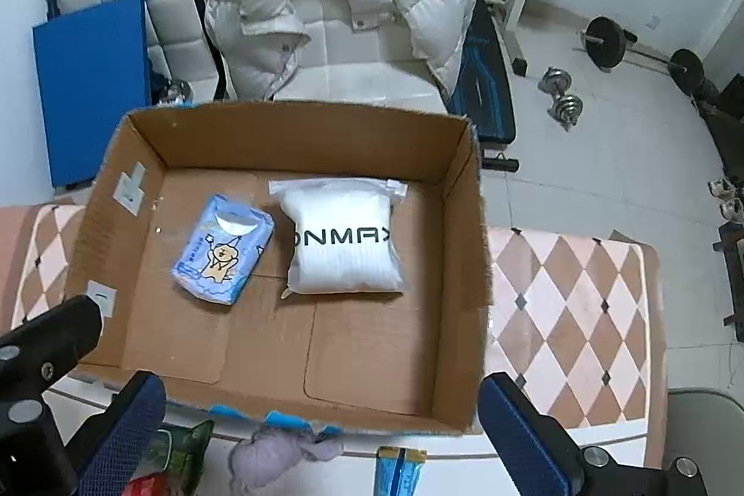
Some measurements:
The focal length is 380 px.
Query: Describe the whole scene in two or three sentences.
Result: An open cardboard box sits on a table with a diamond-patterned covering, holding a blue packet with a cartoon animal on it and a clear plastic bag of something white. Dark gripper fingers reach in from the lower edges, with a few small items lying in front of the box. Behind the table are a pale seat with a puffy white garment on it, and a barbell and dumbbells on a tiled floor.
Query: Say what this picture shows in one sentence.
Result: A robot gripper's view of an open cardboard box holding a blue packet and a plastic bag with white contents, with exercise weights on the floor in the background.
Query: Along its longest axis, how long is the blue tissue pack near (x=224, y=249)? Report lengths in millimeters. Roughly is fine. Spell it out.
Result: Ninety-six millimetres
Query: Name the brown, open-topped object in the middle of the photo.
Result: A cardboard box
